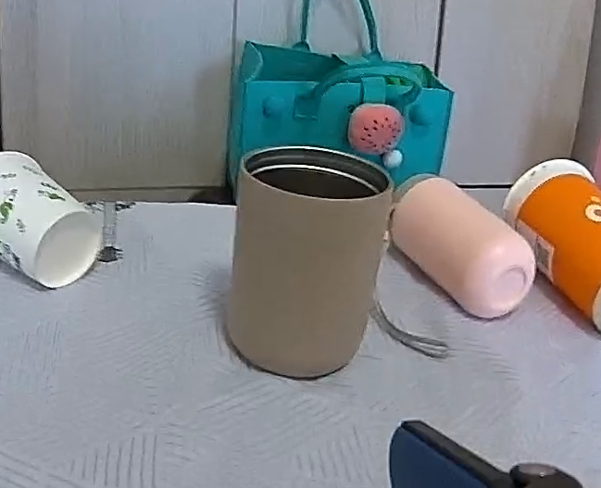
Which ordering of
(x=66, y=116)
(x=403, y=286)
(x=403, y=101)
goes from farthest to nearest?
(x=66, y=116), (x=403, y=101), (x=403, y=286)

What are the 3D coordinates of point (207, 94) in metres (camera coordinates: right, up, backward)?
(-0.136, 0.227, -1.031)

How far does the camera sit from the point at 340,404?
34.0 cm

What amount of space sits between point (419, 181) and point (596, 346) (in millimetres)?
171

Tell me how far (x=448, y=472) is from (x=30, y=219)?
0.33 metres

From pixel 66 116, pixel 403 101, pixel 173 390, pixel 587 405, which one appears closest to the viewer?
pixel 173 390

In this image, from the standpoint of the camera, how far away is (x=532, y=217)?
0.50m

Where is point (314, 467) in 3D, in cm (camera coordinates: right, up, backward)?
(0.8, -9.7, -29.4)

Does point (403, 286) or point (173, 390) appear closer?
point (173, 390)

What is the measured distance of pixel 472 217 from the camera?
44.7cm

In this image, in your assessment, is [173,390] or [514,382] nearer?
[173,390]

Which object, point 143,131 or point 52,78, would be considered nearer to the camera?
point 52,78

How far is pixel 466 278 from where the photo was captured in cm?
42.6

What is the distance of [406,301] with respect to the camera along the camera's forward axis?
446 mm

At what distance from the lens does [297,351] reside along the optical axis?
346 millimetres

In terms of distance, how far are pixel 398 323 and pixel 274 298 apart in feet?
0.37

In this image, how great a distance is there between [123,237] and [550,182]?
31.9cm

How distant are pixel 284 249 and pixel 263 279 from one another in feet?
0.07

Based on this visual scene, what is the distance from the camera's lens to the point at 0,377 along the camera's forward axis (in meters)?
0.32

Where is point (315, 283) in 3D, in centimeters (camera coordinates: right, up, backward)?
(0.7, -1.9, -32.9)

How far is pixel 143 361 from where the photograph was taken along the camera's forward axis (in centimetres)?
34.8

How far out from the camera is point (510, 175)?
1.29 m

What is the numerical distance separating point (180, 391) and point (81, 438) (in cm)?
5.9
